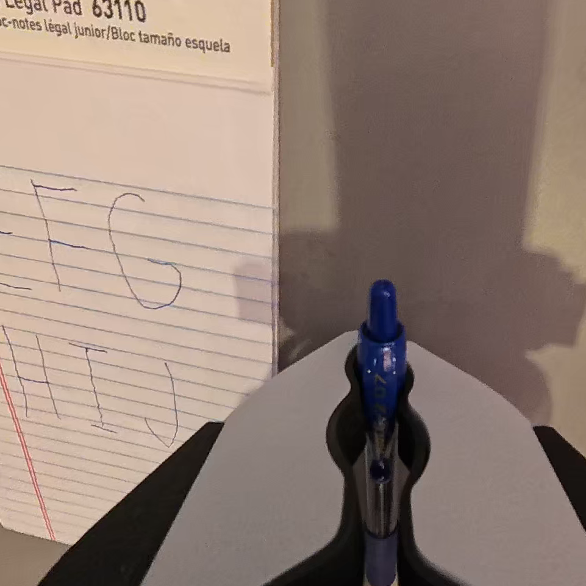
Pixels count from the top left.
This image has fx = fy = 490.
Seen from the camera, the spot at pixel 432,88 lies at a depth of 0.12 m.
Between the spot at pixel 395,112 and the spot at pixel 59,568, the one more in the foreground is the spot at pixel 59,568.
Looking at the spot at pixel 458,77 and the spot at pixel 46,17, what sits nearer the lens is the spot at pixel 458,77.
